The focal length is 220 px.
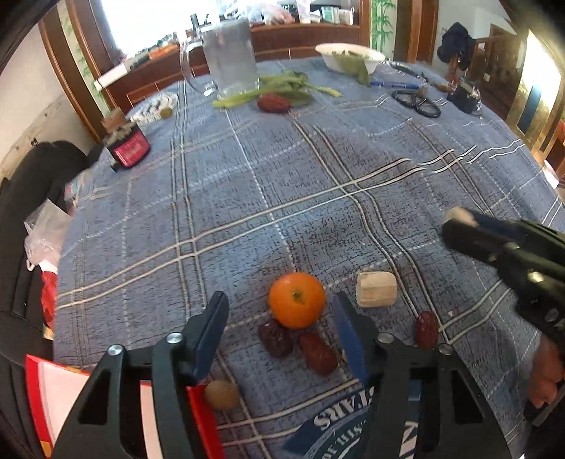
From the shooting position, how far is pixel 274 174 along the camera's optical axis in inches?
8.09

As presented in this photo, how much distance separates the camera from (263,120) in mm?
255

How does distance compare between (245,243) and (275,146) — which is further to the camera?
(275,146)

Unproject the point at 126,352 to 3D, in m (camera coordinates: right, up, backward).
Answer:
(-0.061, -0.045, -0.061)

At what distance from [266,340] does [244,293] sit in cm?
3.8

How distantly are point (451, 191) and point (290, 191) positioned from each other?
171mm

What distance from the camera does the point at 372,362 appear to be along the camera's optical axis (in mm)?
63

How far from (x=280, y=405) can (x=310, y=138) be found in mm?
241

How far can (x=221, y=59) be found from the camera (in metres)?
0.240

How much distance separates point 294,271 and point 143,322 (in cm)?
13.1

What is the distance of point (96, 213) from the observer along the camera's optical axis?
21.1 cm

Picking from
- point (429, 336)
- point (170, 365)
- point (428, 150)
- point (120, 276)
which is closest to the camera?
point (170, 365)

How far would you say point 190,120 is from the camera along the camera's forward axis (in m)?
0.291

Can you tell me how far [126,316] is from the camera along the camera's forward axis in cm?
14.7

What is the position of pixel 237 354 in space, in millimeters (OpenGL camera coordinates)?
(-29, -77, -129)

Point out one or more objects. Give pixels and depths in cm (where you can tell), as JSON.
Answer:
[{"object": "tangerine", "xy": [296, 300], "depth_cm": 11.9}, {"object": "glass jug", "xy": [226, 53]}, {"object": "white bowl", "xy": [331, 61], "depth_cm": 32.1}, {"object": "small tan round fruit", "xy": [222, 394], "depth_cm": 10.4}, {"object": "red box", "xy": [38, 399]}, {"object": "pale cut chunk", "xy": [376, 289], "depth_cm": 12.3}]

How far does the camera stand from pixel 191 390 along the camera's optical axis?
96 millimetres
